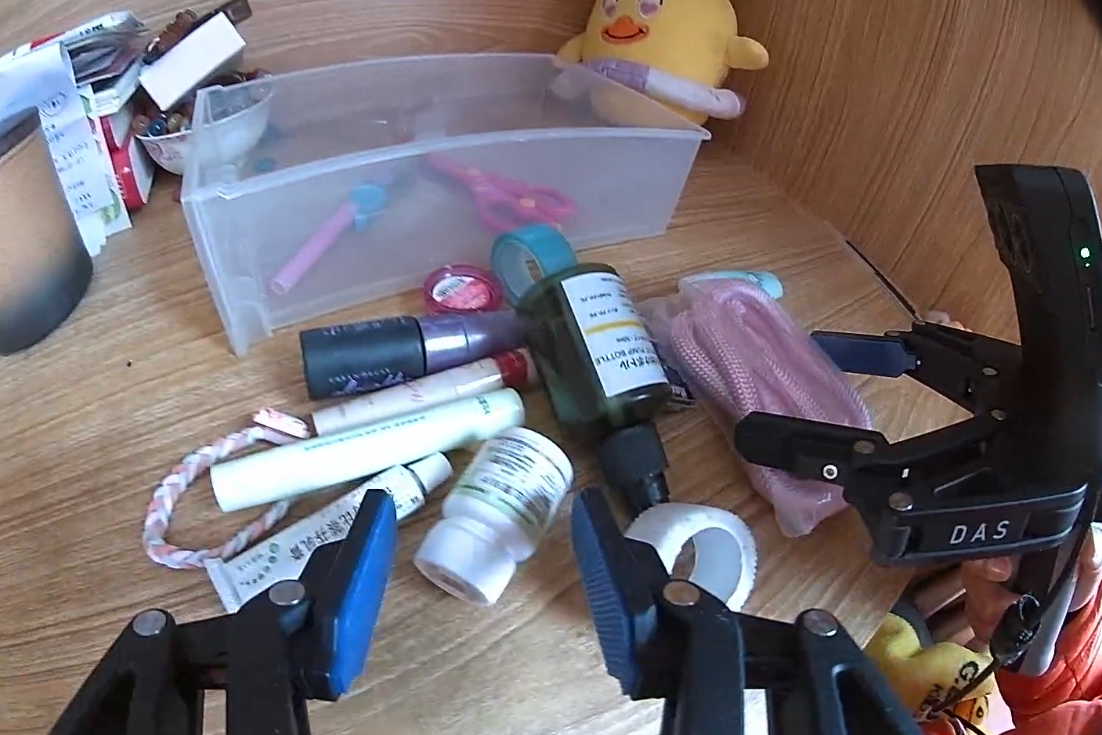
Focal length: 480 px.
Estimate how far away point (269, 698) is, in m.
0.049
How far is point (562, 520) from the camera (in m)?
0.155
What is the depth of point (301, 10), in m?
0.282
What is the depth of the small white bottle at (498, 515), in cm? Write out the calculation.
True size ≈ 2.8 cm
Edge pixels: (454, 486), (538, 542)
Size in pixels = √((538 − 454)² + (542 − 486)²) = 101 px
Depth = focal length × true size / size in pixels = 480 × 2.8 / 101 = 13.3 cm
